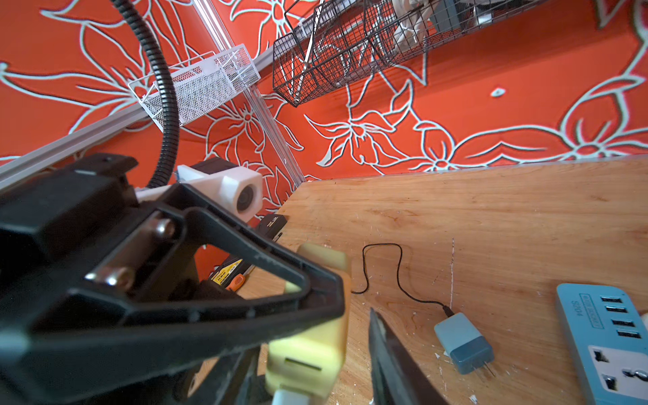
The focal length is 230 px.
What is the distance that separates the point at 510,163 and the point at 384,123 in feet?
0.932

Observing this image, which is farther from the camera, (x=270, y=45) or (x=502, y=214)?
(x=270, y=45)

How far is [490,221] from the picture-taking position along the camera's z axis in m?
0.387

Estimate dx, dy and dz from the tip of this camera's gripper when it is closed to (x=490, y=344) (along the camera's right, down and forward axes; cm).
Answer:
(20.2, 10.9, 16.9)

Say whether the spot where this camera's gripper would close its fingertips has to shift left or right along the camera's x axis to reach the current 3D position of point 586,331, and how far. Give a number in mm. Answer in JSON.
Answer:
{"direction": "right", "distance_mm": 254}

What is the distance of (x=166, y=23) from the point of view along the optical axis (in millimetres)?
600

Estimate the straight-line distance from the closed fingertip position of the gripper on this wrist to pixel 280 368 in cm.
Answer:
2.4

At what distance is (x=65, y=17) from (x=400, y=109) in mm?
739

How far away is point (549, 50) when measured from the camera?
371 millimetres

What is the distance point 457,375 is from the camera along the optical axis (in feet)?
0.845

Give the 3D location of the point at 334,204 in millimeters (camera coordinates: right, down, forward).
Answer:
(51, 19, 664)

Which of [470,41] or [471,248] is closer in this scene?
[471,248]

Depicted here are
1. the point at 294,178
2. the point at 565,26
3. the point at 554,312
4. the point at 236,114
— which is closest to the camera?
the point at 554,312

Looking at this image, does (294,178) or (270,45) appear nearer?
(270,45)

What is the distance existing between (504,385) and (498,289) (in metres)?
0.108

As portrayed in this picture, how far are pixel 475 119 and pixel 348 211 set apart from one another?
33.7cm

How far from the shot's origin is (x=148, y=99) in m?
0.536

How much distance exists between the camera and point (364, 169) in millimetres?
713

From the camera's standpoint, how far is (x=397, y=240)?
449 mm

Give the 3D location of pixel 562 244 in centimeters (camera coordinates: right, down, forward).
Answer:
(33.7, 6.0, 31.0)

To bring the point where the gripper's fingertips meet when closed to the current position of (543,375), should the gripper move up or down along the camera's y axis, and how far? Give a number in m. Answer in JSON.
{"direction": "down", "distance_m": 0.115}

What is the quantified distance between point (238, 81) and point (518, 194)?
2.151 ft

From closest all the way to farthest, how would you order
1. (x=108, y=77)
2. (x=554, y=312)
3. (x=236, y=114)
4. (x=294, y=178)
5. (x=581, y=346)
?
(x=581, y=346), (x=554, y=312), (x=108, y=77), (x=236, y=114), (x=294, y=178)

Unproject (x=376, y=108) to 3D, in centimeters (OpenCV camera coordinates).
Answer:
(15.2, -21.3, 58.3)

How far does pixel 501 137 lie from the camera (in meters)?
0.469

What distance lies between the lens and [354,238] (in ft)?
1.677
